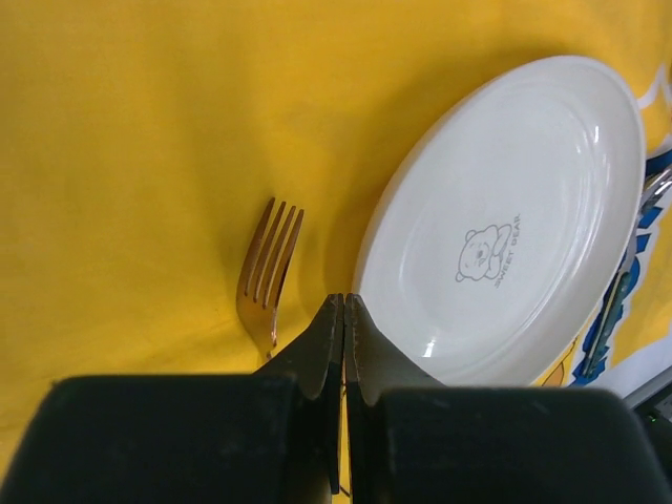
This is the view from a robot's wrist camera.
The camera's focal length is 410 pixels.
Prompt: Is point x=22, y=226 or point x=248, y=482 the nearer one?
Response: Point x=248, y=482

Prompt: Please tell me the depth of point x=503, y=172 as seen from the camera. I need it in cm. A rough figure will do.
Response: 20 centimetres

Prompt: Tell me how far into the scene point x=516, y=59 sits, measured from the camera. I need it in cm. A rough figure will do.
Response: 18 centimetres

